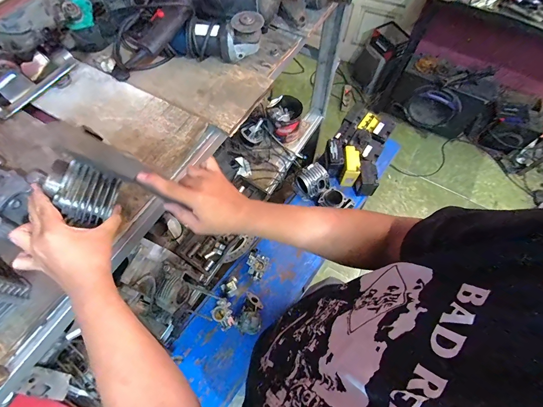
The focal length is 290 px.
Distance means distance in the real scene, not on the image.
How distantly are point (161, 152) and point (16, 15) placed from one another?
37.9cm

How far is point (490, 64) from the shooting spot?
62.73 inches

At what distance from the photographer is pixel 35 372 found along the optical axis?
74.0 centimetres

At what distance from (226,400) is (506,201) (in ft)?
5.697

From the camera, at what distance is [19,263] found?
39.3 cm

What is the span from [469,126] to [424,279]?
5.922 ft

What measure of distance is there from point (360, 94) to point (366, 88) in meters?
0.066

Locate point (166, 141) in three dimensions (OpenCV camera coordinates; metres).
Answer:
(-0.207, -0.123, 0.574)

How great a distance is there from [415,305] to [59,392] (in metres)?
0.953

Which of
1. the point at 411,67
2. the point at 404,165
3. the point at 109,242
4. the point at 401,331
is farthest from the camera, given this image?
the point at 404,165

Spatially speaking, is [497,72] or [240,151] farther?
[497,72]

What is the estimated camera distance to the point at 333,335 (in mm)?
318

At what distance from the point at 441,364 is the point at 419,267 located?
10.3 centimetres

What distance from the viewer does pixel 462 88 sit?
4.982ft

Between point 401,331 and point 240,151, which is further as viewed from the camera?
point 240,151

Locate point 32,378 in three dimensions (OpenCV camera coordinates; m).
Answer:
(-0.610, 0.447, 0.738)

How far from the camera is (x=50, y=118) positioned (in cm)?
61.7

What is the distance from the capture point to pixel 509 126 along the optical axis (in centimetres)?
157.9

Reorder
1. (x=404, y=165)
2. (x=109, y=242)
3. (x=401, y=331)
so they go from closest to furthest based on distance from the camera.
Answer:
1. (x=401, y=331)
2. (x=109, y=242)
3. (x=404, y=165)

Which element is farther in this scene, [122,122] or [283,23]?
[283,23]

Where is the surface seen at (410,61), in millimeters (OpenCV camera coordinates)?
(784, -797, 1625)

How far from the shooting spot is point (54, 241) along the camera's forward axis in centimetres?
37.3

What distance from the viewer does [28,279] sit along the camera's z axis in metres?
0.456
